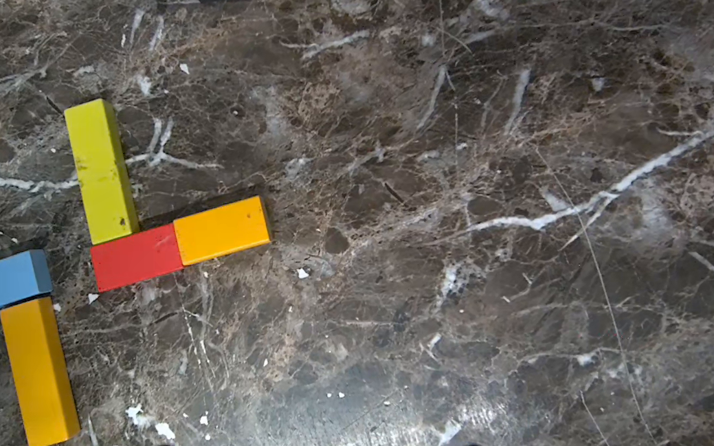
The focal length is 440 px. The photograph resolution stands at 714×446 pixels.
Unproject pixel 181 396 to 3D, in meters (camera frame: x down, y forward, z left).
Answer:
(0.111, 0.291, 0.121)

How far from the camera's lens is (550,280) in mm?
295

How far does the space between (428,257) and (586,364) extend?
0.12 m

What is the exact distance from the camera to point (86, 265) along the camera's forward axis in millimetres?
291

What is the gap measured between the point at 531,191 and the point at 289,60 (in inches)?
7.11

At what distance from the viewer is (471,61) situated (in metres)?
0.30

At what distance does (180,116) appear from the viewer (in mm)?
293

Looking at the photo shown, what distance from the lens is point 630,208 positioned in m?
0.30

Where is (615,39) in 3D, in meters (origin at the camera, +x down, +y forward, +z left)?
(-0.112, 0.298, -0.166)

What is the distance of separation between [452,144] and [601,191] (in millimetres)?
98

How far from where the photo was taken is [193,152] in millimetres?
293

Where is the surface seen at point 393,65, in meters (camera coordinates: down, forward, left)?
(-0.099, 0.296, -0.023)

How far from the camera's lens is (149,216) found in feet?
0.96

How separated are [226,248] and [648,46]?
0.30m

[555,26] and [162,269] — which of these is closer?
[162,269]

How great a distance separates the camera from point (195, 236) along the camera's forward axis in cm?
27.8

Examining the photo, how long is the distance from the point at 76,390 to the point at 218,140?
0.19 m

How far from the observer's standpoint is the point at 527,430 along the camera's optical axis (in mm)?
294

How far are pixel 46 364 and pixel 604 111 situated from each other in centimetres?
39.9
